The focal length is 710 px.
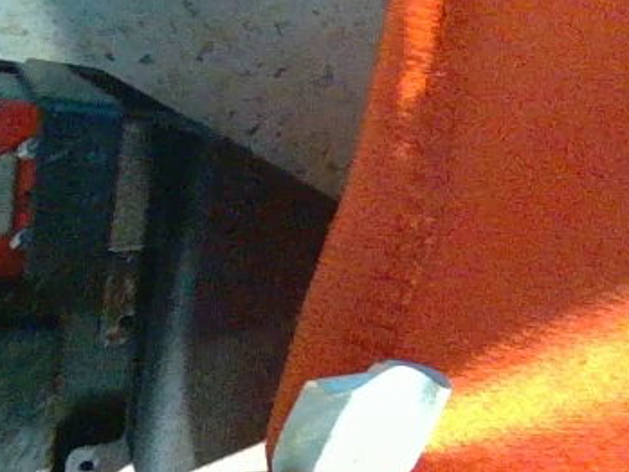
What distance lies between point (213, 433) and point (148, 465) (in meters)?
0.012

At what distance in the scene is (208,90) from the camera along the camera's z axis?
0.158 m

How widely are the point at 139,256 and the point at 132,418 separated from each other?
28 millimetres

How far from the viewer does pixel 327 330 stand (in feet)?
0.377

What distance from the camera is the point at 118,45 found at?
157mm

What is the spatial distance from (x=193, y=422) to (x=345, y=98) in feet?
0.255

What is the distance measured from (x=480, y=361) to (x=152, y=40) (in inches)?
3.86

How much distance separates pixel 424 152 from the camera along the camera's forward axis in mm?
120

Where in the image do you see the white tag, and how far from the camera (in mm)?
[361,429], 92 mm

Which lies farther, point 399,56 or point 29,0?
point 29,0

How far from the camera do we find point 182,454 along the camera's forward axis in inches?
4.53

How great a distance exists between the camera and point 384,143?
11.7 centimetres

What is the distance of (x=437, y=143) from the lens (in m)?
0.121

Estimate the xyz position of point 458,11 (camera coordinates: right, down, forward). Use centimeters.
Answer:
(2.5, -3.9, 12.4)

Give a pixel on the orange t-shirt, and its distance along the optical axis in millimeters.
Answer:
(592,172), 122 millimeters

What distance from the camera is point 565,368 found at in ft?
0.392

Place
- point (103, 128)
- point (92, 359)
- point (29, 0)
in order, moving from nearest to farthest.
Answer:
point (103, 128), point (92, 359), point (29, 0)

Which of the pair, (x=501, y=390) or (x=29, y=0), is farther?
(x=29, y=0)

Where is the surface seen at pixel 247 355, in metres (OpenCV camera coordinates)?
(-0.011, 0.020, 0.117)
